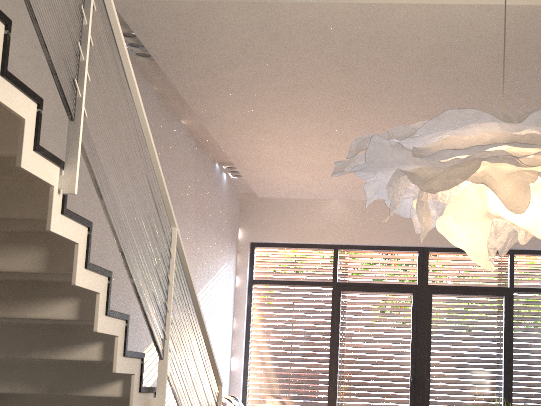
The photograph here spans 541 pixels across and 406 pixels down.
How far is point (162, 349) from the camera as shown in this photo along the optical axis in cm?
472

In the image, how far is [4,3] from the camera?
5058mm

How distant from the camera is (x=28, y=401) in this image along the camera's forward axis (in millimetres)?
4846

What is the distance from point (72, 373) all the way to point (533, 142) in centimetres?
281

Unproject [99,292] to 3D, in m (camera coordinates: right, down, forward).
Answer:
(-0.74, 0.39, 3.93)

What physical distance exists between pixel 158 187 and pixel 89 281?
0.92m

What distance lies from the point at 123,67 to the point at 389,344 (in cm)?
790

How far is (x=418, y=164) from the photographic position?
2772 mm

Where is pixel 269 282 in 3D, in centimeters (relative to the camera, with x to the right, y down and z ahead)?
(-1, 104, 1159)

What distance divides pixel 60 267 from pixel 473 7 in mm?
3129

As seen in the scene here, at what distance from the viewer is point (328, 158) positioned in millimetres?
9281

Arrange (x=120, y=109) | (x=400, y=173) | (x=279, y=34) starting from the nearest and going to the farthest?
1. (x=400, y=173)
2. (x=120, y=109)
3. (x=279, y=34)

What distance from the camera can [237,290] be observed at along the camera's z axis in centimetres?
1152

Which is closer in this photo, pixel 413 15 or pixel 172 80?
pixel 413 15

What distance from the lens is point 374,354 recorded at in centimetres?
1125

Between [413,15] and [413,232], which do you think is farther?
[413,232]

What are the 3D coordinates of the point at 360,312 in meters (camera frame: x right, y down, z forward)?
(1.17, 1.42, 11.39)

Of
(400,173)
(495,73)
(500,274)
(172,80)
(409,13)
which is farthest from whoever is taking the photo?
(500,274)

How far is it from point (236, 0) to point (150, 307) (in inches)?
86.0

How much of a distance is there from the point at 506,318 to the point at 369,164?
344 inches

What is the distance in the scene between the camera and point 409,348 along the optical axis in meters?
11.2

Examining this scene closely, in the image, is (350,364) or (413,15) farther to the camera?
(350,364)

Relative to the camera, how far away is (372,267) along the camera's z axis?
1149cm
